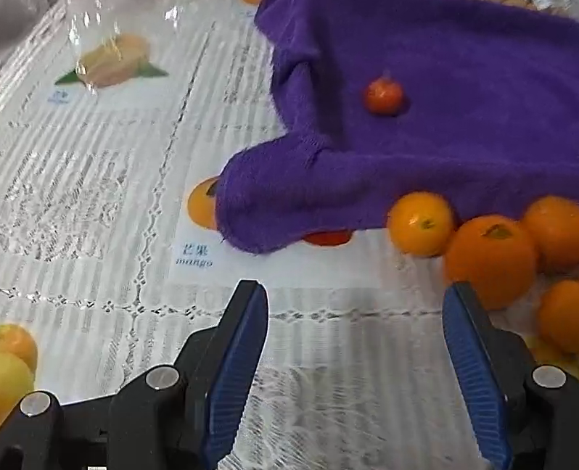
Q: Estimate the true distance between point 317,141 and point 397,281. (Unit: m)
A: 0.073 m
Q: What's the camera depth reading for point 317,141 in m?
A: 0.195 m
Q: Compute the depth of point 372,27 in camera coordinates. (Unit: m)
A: 0.319 m
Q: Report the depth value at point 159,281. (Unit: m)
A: 0.197 m
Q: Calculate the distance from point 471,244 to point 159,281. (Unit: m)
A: 0.138 m
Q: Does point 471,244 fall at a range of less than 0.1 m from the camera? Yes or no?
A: no
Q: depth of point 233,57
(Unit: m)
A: 0.303 m
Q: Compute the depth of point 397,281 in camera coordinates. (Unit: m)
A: 0.200 m
